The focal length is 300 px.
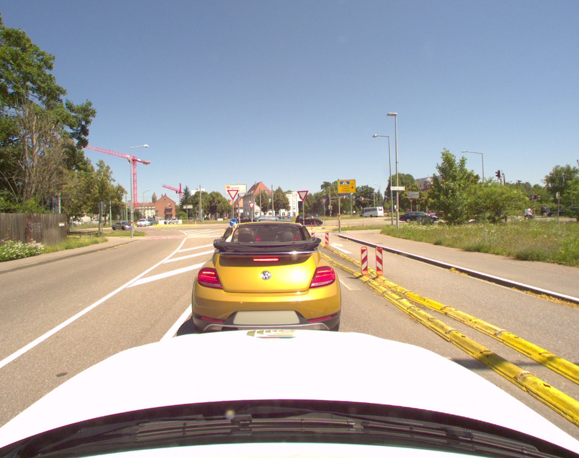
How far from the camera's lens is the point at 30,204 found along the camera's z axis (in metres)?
15.3

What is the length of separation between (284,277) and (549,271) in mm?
7055

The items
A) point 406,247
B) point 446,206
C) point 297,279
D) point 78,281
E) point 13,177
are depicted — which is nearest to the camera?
point 297,279

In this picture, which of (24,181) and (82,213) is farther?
(82,213)

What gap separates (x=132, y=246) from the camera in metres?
18.7

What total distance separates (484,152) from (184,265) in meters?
50.5

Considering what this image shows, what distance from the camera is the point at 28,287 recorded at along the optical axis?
7.16 meters

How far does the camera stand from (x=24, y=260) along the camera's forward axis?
11.9 metres

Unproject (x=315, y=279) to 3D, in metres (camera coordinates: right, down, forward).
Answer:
(0.28, 0.57, 3.61)

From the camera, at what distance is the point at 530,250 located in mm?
9017

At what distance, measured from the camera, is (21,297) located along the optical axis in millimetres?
6110

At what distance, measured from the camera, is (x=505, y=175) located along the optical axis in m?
33.1

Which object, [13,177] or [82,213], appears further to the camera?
[82,213]

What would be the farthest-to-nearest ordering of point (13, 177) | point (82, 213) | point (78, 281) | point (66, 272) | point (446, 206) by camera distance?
point (82, 213), point (446, 206), point (13, 177), point (66, 272), point (78, 281)

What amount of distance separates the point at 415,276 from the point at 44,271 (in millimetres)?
11308

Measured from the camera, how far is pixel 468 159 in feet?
78.1

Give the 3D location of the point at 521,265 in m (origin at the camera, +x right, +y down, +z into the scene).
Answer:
(5.86, 0.90, 8.32)

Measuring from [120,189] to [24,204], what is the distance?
19664mm

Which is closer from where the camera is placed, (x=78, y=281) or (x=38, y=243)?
(x=78, y=281)

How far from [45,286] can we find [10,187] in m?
15.1

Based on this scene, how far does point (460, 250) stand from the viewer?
11.5 metres

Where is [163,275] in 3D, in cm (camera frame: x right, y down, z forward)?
(-344, 122, 808)

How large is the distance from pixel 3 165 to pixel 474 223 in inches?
1195
